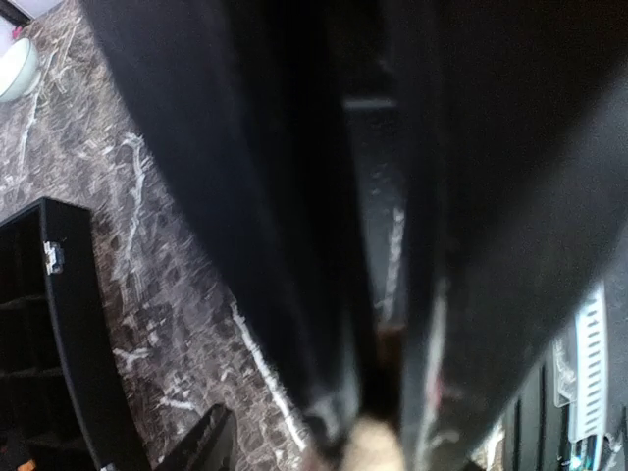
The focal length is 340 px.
Along the viewing direction, how far away is the spot at pixel (17, 317)? (Unit: inches) Number only.
=> 11.9
the depth at the spot at pixel (63, 375)? (Unit: inches) Number only.
=> 10.4
How much distance lies between the spot at pixel (63, 375) and the spot at pixel (550, 370), point to point? (Unit: inches) Number only.
=> 19.1
I want to know how far the spot at pixel (121, 298) is from the camera. (Unit: inches) Number only.
=> 12.6
